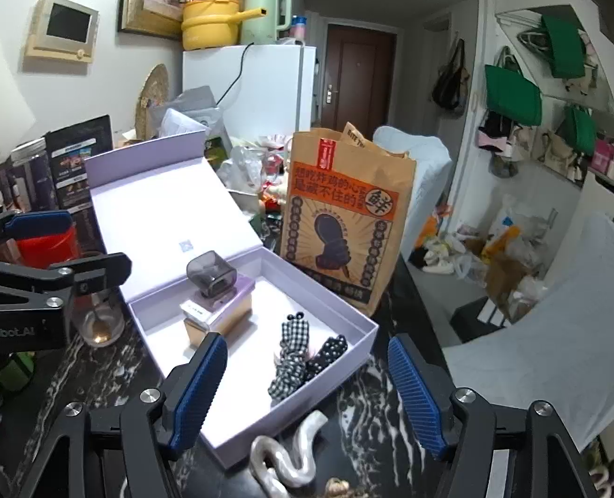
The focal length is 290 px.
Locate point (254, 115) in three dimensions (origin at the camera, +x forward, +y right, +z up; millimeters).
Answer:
(990, -195, 504)

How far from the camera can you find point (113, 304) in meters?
0.311

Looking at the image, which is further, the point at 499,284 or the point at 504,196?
the point at 504,196

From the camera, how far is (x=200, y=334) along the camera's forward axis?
306mm

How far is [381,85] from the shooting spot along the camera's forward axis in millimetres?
3348

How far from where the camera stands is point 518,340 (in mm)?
595

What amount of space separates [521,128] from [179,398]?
2.193m

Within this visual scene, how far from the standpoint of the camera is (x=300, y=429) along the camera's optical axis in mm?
228

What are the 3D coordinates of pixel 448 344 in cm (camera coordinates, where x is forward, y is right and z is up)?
(125.3, 70.2, -46.6)

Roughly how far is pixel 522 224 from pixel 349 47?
304.2 centimetres

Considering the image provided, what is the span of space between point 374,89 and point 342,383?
12.944ft

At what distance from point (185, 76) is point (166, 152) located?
71.0 cm

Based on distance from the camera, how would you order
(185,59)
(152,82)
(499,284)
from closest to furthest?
(152,82) < (185,59) < (499,284)

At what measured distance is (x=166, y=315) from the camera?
1.176 feet

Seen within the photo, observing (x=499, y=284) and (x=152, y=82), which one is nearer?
(x=152, y=82)

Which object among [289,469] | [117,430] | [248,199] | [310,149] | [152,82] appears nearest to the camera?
[117,430]

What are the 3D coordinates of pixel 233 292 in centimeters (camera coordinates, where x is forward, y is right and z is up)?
(33.6, -8.8, -5.2)

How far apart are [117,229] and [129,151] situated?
0.134 m

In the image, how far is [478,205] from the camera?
1864mm

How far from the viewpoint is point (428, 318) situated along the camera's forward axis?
412mm

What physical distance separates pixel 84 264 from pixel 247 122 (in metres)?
1.023

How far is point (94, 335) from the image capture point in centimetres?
29.2

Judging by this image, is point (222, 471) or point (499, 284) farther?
point (499, 284)
